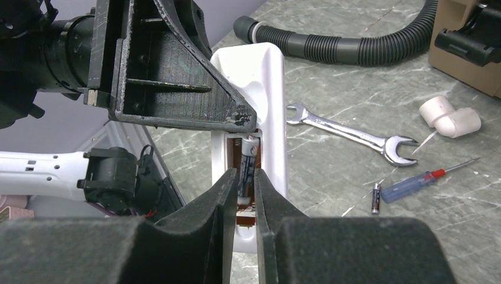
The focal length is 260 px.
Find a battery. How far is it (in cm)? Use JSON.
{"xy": [249, 141], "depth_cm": 15.5}
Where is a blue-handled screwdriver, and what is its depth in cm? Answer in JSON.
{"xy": [411, 184], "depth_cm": 34.1}
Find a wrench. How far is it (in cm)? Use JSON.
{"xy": [383, 145], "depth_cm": 38.3}
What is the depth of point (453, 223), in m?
0.315
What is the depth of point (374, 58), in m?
0.437
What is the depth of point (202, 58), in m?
0.151
